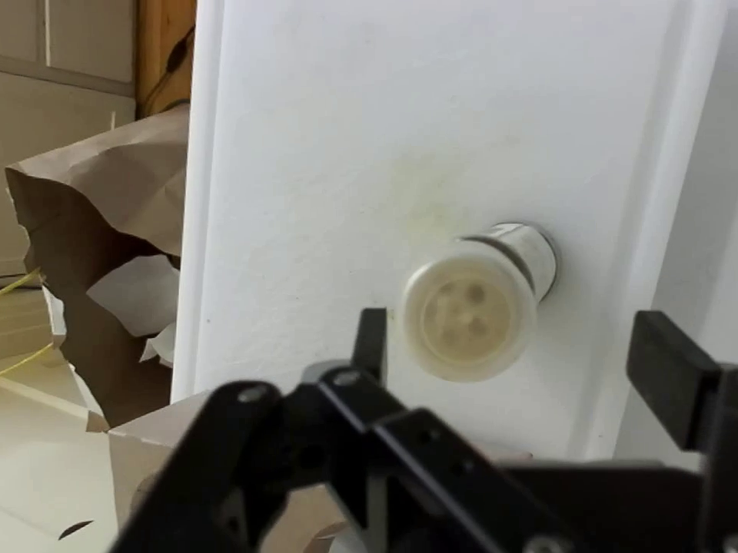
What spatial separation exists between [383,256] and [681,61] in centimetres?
16.9

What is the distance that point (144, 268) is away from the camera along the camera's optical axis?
0.648 meters

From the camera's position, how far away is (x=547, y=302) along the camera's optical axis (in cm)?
27.6

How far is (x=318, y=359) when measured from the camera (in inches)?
13.45

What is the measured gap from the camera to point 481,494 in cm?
7.8

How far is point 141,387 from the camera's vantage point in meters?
0.675

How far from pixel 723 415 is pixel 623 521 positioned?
31 millimetres

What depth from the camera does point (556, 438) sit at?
0.283 metres

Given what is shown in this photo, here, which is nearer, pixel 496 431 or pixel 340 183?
pixel 496 431

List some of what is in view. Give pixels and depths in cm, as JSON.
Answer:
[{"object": "box", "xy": [144, 445], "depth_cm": 30.3}, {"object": "cap", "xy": [468, 319], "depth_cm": 17.5}]

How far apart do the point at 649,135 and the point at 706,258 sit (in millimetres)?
74

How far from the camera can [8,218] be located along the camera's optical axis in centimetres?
147.3

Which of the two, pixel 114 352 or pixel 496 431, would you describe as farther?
pixel 114 352

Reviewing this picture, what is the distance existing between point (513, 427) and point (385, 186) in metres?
0.146

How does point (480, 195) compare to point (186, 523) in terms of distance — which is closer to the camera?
point (186, 523)

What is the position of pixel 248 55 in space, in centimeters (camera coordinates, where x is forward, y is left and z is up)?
(33.8, 7.0, 13.0)

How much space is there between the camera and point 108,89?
1.664 meters

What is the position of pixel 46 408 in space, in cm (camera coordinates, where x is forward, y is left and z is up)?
(116.7, 64.1, -26.3)
